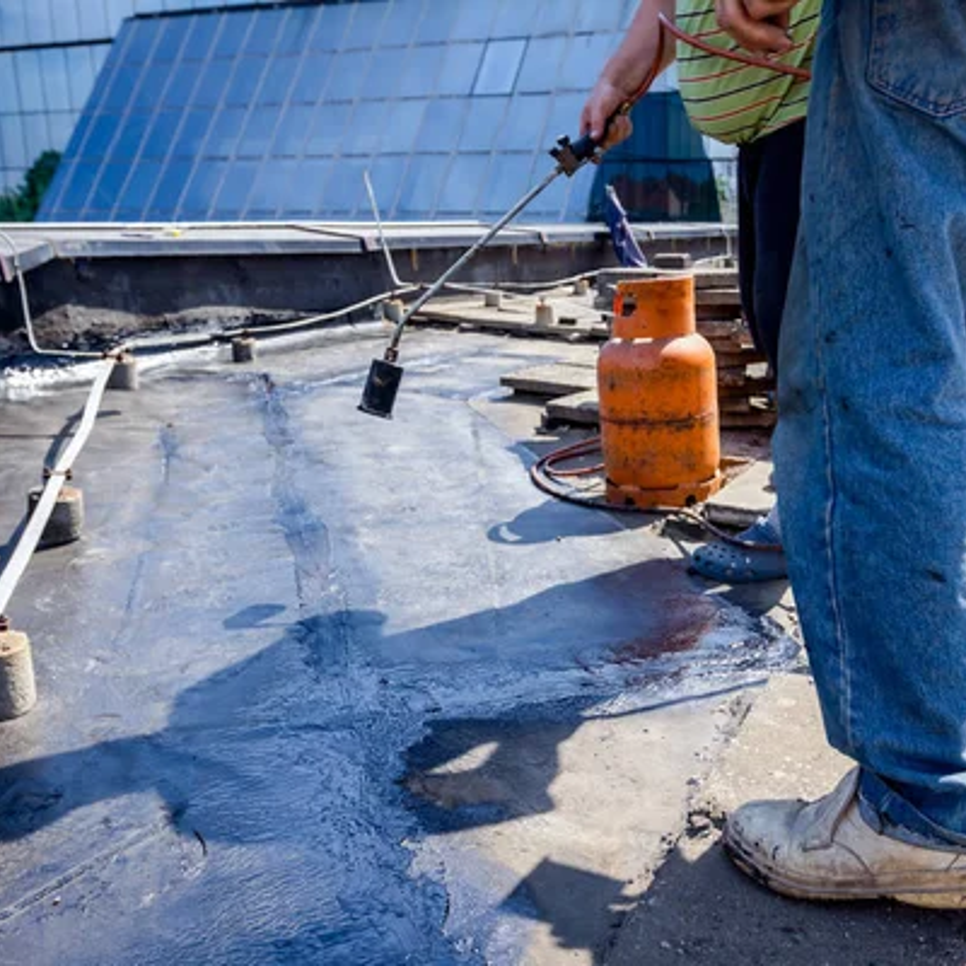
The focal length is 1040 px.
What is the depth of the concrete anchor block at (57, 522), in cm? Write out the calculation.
Edge pixels: (42, 488), (42, 549)
Real span ≈ 18.7 cm
Apparent span = 549 − 488 = 61 px
Distance from the camera = focal length × real span ÷ apparent span = 1040 × 18.7 ÷ 61 = 318.8 cm
